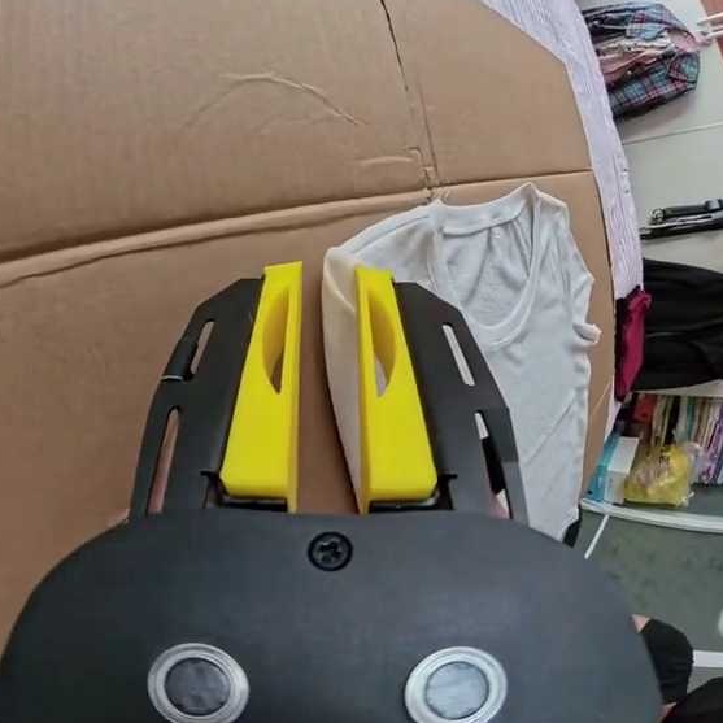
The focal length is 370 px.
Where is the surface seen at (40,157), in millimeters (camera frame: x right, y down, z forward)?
(-176, -101, 128)

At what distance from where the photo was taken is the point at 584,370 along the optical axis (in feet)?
2.355

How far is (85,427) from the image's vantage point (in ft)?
0.580

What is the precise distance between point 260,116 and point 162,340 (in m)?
0.171

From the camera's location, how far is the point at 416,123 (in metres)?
0.322

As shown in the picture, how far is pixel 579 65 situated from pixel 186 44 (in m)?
1.438

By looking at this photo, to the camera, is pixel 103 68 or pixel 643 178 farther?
pixel 643 178

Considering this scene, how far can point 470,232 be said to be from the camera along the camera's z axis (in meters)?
0.388

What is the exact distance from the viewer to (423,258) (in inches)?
12.82

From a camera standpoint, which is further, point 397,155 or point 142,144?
point 397,155

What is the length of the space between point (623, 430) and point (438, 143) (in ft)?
10.980

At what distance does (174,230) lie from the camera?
193mm

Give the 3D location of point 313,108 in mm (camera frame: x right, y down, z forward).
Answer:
(-35, -198, 241)

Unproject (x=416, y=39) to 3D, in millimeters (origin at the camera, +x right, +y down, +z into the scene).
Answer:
(75, -356, 307)

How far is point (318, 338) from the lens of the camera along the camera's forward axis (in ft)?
0.907

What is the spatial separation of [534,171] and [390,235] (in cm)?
40.3

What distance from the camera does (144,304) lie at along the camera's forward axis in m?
0.190

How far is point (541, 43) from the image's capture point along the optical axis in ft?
1.925

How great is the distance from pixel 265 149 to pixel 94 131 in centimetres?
11.9

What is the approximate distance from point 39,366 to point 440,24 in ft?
1.823

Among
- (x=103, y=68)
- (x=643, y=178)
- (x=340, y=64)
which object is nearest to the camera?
(x=103, y=68)

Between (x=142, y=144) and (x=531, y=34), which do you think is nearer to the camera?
(x=142, y=144)

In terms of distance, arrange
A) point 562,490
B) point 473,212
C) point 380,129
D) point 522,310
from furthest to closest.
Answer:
point 562,490
point 522,310
point 473,212
point 380,129
